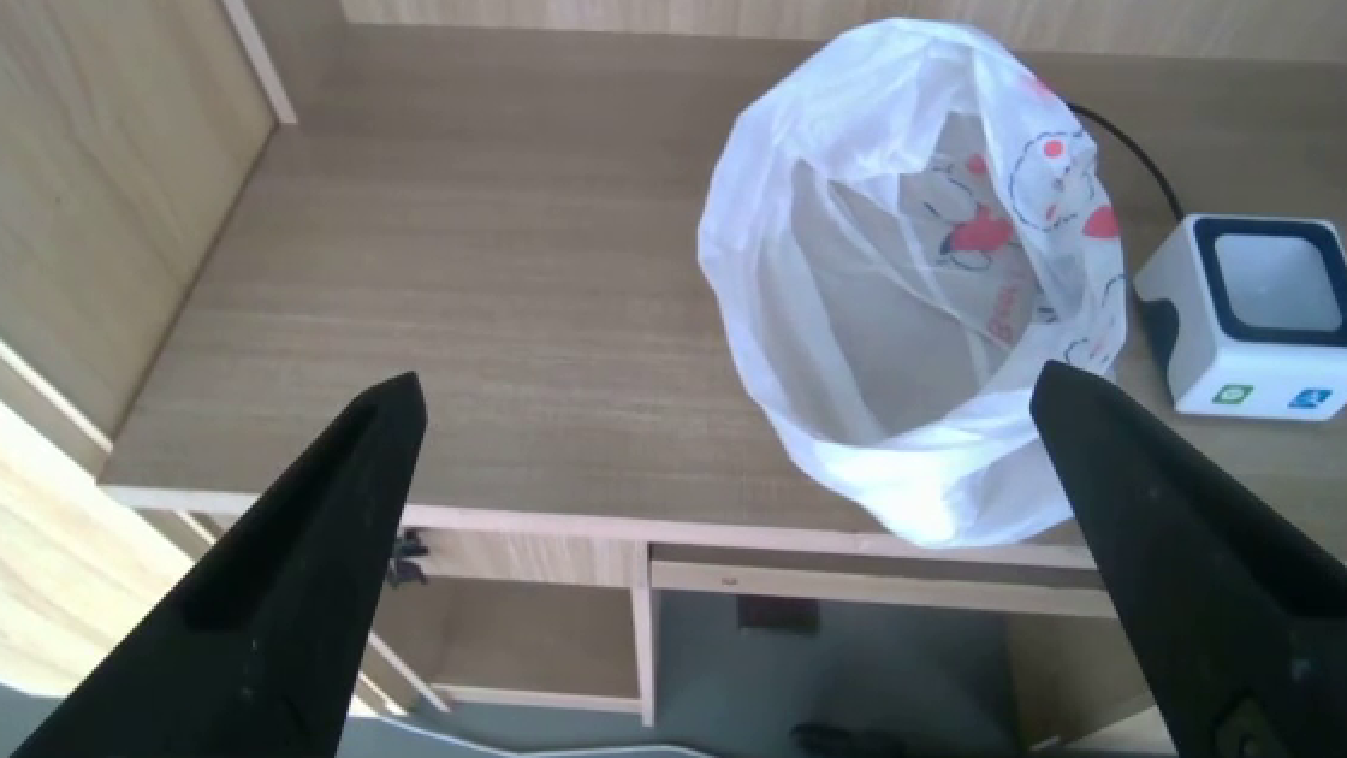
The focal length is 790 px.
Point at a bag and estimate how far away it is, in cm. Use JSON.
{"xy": [917, 268], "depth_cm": 54.0}
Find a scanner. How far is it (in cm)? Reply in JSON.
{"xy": [1261, 316], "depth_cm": 45.5}
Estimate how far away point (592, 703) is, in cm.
100.2
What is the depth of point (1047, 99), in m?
0.487
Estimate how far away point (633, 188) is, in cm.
58.4
